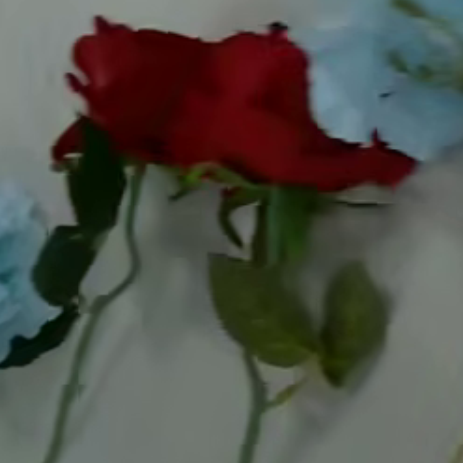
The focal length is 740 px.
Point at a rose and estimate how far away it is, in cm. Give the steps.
Location: (249, 103)
Opposite edges: (233, 171), (255, 35)
Size in pixels = √((255 - 233)² + (171 - 35)²) = 138 px
True size ≈ 5.2 cm
Distance = focal length · true size / size in pixels = 740 · 5.2 / 138 = 27.9 cm
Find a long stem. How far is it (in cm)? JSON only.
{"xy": [94, 314], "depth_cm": 40.4}
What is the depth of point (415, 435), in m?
0.281
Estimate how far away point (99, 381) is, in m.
0.394
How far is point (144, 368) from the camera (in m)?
0.375
